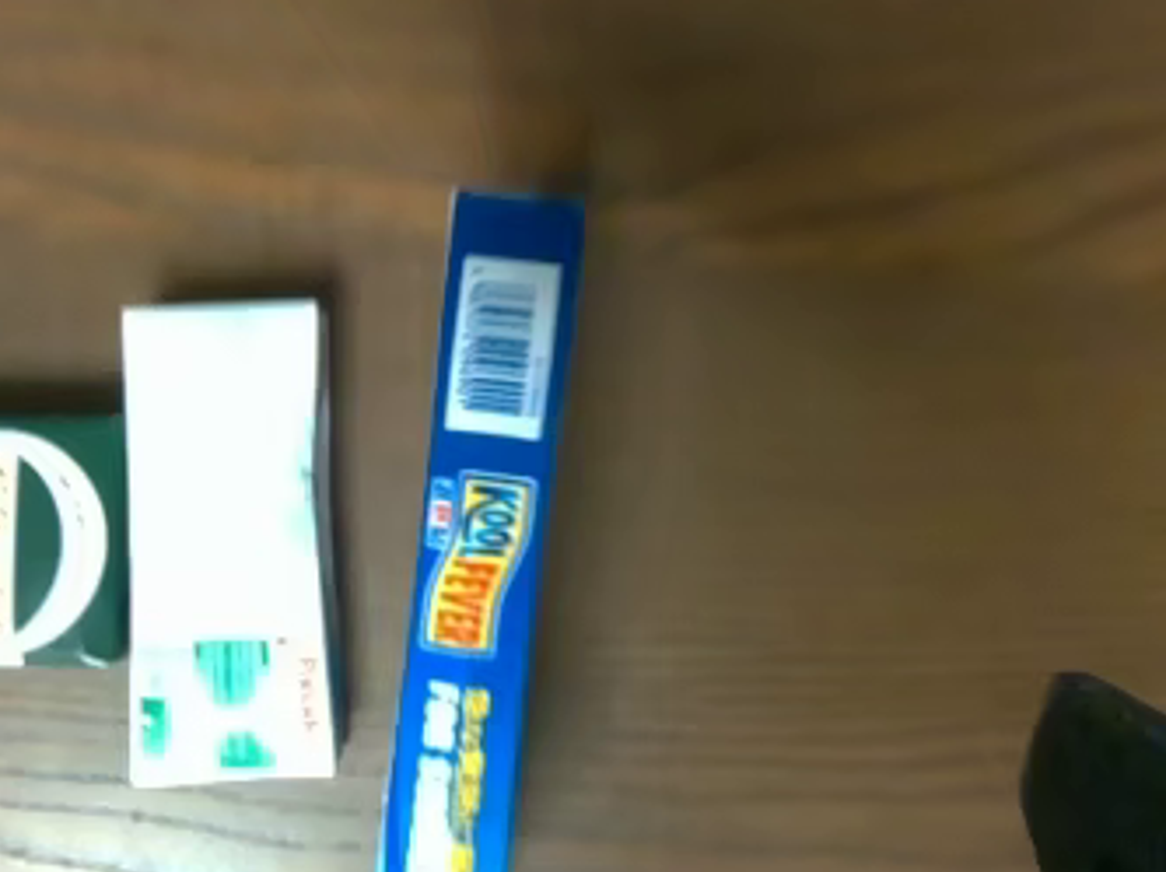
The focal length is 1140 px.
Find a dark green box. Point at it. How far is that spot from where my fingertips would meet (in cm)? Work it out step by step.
Where the fingertips would meet: at (459, 758), depth ≈ 9.5 cm
Dark green box: at (1, 488), depth ≈ 29.0 cm
Ahead = object depth - fingertip depth = 29.0 - 9.5 = 19.5 cm
Right of the fingertips ≈ -11.7 cm
Down from the fingertips ≈ 0.3 cm
Total distance = √(ahead² + right² + down²) = √(19.5² + (-11.7)² + 0.3²) = 22.7 cm
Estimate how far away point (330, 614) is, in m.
0.295
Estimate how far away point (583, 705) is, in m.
0.312
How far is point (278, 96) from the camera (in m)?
0.331
